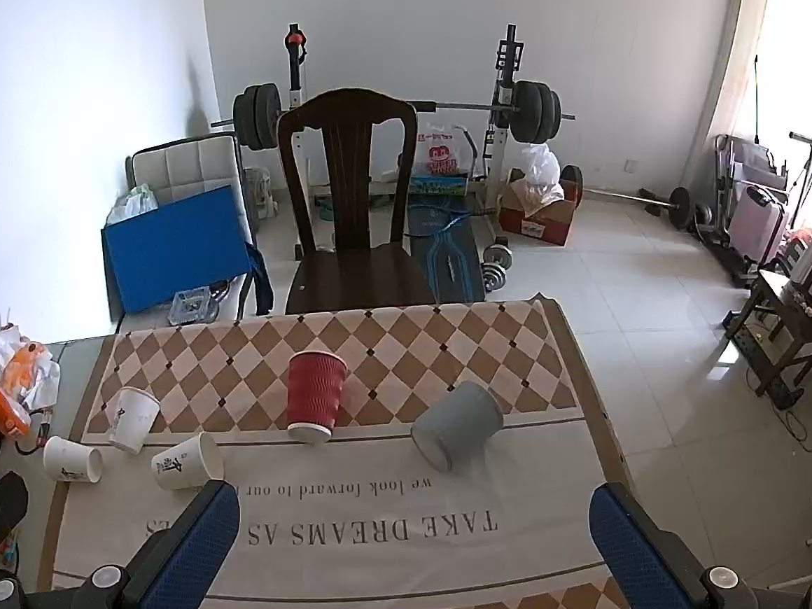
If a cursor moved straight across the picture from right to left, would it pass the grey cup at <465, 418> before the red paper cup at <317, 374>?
Yes
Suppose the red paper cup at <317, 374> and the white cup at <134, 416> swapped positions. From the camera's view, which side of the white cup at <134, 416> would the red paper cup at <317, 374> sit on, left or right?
Left
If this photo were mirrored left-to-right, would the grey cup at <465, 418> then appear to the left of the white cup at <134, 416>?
Yes
